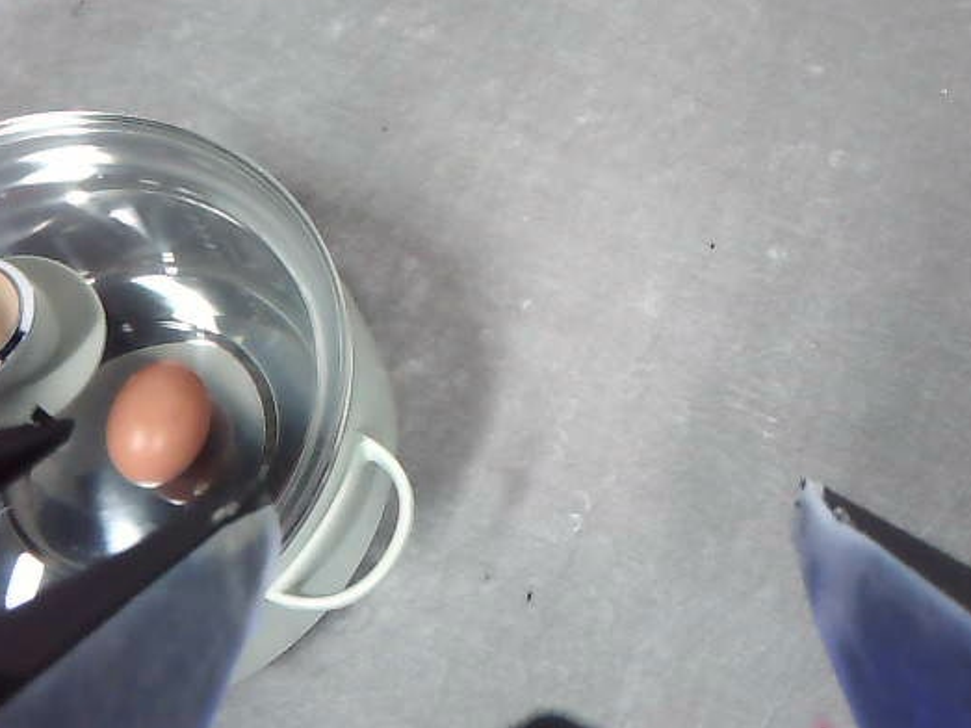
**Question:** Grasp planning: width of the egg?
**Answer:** 1.8 in.

